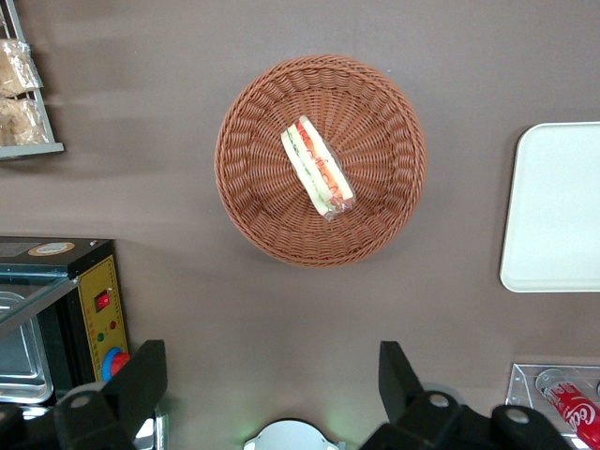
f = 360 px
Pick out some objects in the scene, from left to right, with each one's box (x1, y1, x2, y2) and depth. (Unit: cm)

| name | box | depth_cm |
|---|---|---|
| packaged bread | [0, 98, 49, 145] | 52.8 |
| black toaster oven | [0, 237, 128, 406] | 50.7 |
| metal baking tray | [0, 292, 53, 404] | 54.8 |
| brown wicker basket | [215, 55, 427, 267] | 52.7 |
| wrapped sandwich | [281, 116, 355, 220] | 46.8 |
| white tray | [501, 122, 600, 292] | 56.9 |
| red Coca-Cola bottle | [535, 368, 600, 450] | 57.0 |

